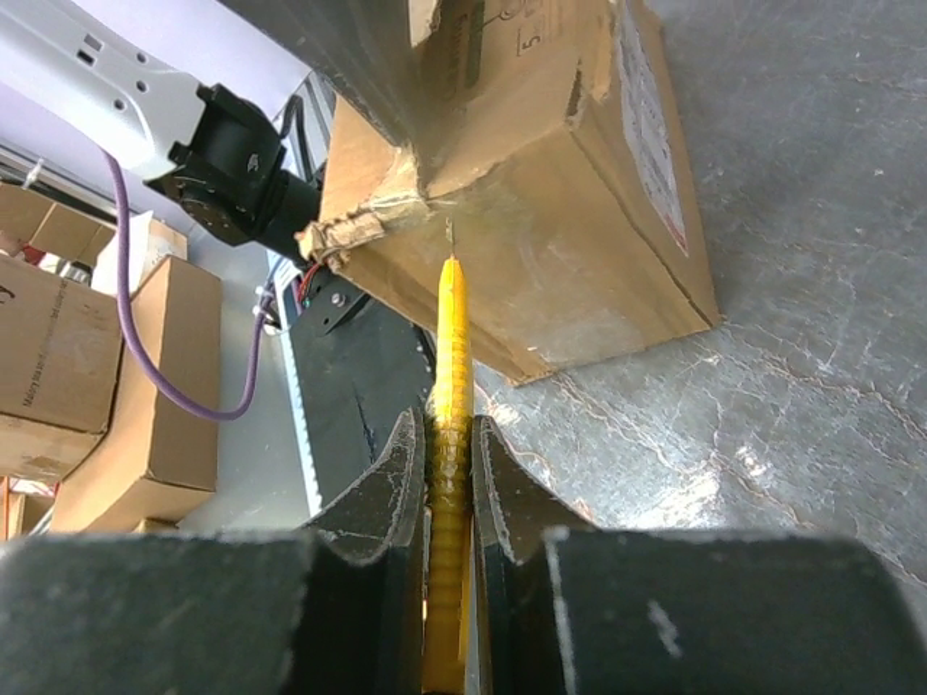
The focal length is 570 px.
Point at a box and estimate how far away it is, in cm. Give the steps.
Location: (60, 326)
Edge pixels: (60, 278), (60, 478)
Size in the image = 478 − 278 = 200 px
Real size ≈ 19.4 cm
Distance = focal length × real size / size in the image = 570 × 19.4 / 200 = 55.3 cm
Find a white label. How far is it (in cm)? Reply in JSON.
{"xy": [658, 184], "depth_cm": 20.9}
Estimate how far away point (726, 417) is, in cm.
22.9
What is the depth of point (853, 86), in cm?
24.2
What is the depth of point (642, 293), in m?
0.21
